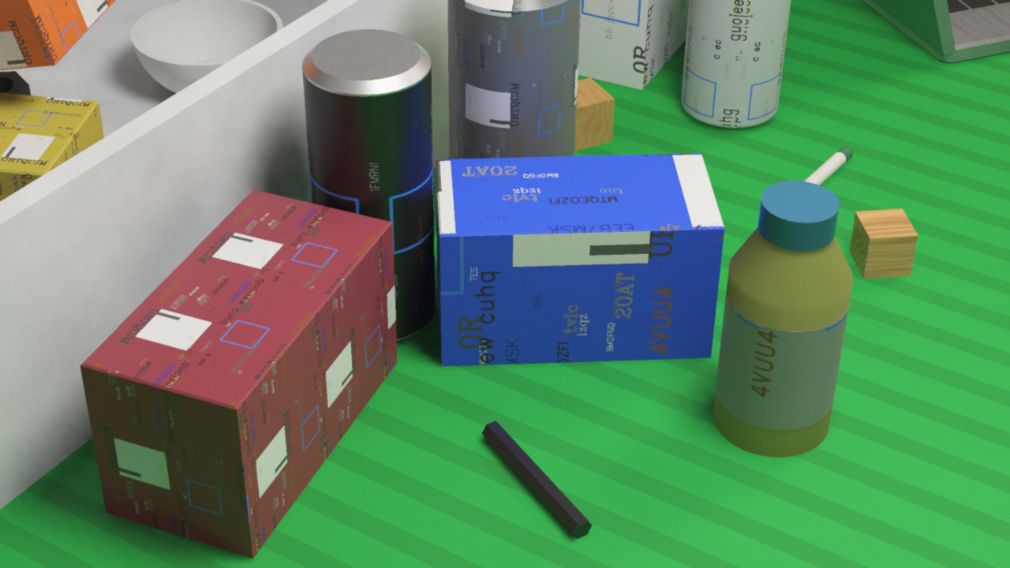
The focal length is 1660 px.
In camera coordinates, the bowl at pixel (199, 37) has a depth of 94.7 centimeters.
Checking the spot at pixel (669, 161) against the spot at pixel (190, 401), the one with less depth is the spot at pixel (190, 401).
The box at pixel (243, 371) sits 60.8 centimeters from the camera.
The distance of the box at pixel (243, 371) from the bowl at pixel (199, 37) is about 38.9 centimeters.
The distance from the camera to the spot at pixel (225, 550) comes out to 63.8 centimeters.
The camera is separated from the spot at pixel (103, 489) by 64.6 centimeters.
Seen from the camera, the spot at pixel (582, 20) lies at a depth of 92.8 centimeters.
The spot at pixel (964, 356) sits 74.2 centimeters from the camera.
